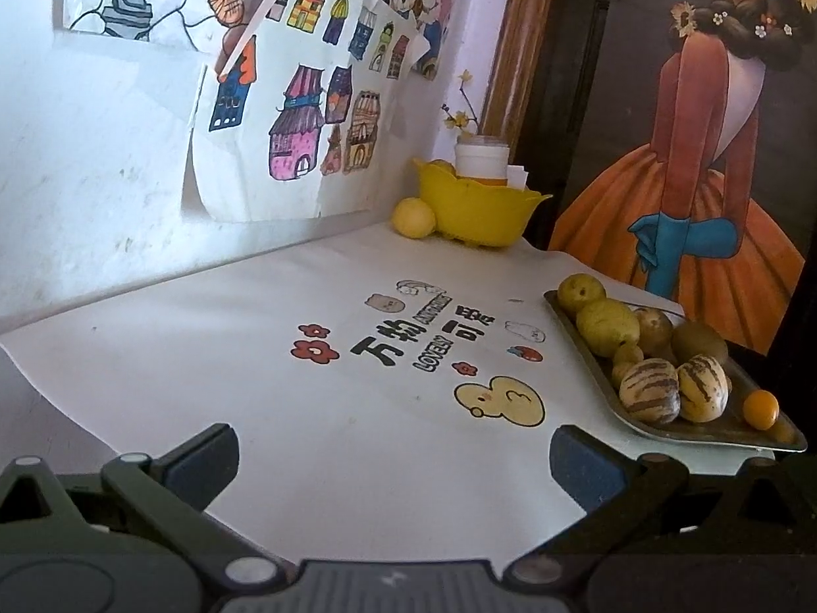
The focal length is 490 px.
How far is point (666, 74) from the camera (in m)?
0.82
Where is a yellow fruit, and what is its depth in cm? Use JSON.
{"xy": [413, 217], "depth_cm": 65.3}
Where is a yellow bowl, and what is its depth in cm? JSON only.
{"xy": [479, 214], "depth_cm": 66.7}
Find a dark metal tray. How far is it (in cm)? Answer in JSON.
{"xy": [720, 434], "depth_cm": 29.4}
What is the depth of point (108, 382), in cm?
21.6
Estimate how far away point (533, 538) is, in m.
0.19
